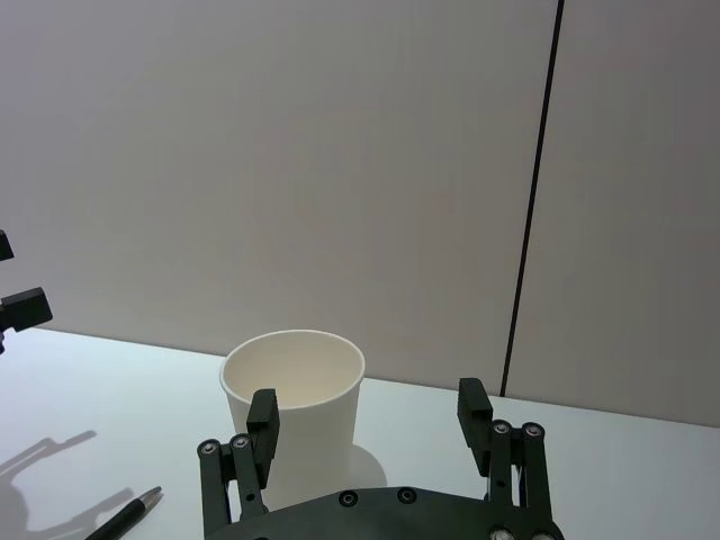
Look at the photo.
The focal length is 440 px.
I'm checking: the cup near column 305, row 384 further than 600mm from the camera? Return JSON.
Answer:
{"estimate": false}
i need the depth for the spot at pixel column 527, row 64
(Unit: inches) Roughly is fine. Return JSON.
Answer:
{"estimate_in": 13}
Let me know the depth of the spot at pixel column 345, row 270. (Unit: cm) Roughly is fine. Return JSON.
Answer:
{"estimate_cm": 42}
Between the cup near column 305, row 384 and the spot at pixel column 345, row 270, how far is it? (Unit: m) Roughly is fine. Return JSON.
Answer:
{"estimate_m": 0.13}
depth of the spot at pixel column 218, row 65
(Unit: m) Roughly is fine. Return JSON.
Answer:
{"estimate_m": 0.38}
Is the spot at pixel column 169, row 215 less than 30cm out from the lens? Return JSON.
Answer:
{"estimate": false}
